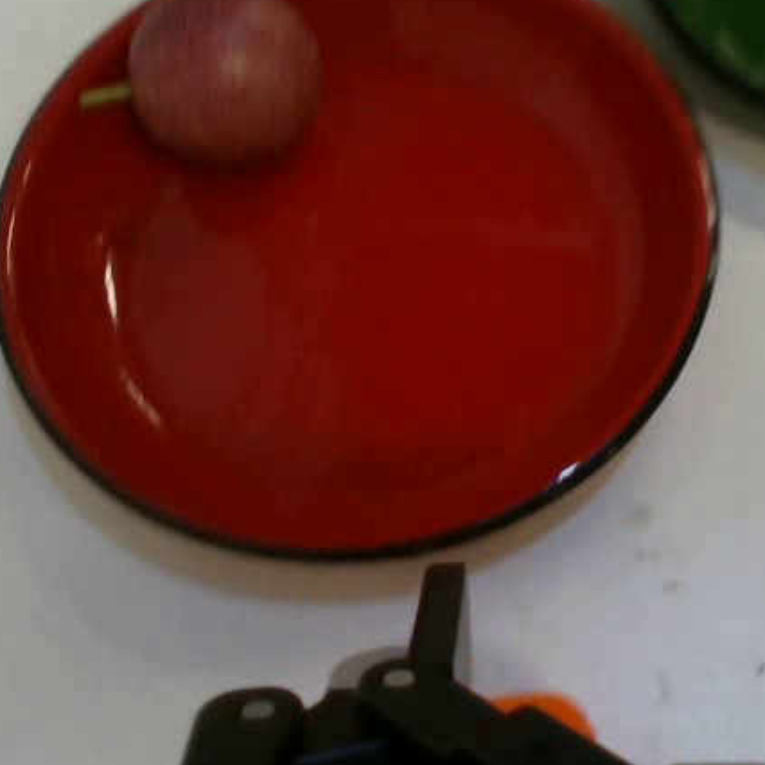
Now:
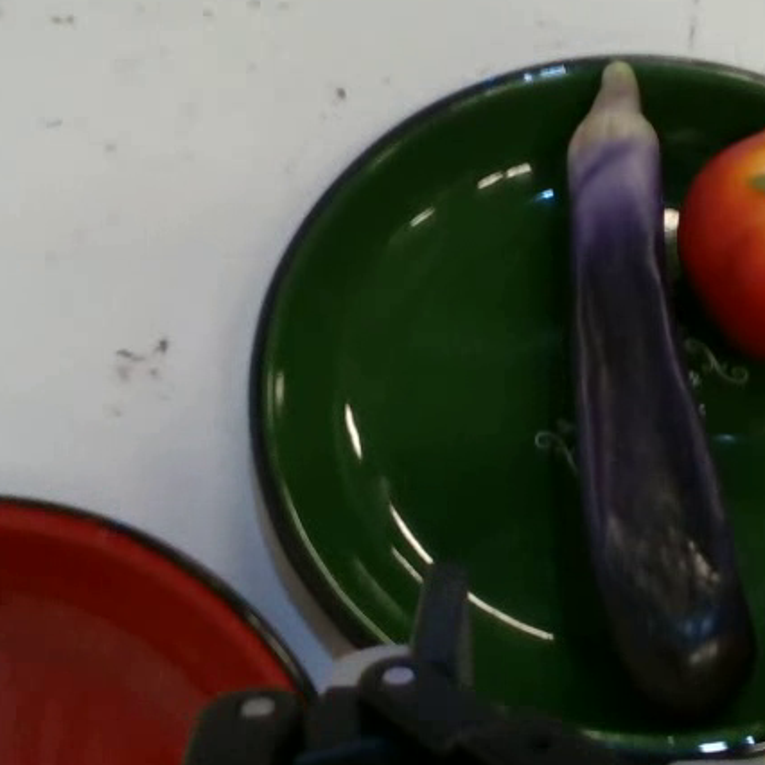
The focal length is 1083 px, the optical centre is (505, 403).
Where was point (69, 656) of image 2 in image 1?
[476, 76]
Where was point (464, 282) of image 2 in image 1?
out of view
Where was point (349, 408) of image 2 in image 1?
out of view
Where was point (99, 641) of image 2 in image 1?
[500, 66]
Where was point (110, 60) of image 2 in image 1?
out of view
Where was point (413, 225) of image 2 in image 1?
out of view
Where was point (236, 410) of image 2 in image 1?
out of view
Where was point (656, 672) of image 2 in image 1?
out of view
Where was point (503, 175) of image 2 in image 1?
out of view
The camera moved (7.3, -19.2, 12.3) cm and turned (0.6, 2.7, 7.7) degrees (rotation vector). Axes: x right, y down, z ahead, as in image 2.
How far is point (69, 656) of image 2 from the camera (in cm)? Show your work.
In image 1: (476, 76)
Lens distortion: small
Without the rotation = (476, 76) rotated by (-0.6, -2.7, -7.7) degrees = (382, 97)
Disparity in y = 97 - 656 = -559 px
Pixels from centre = 97 - 403 = -306 px
Depth = (focal length · move down - pixels from centre · move ahead) / disparity = (1083 · (-19.2) - (-306) · 12.3) / (-559) = (-20793.6 - (-3763.8)) / (-559) = -17029.8 / (-559) = 30.5 cm
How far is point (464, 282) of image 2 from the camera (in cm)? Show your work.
In image 1: out of view, so can't triangulate
Estimated depth ≈ 36.1 cm
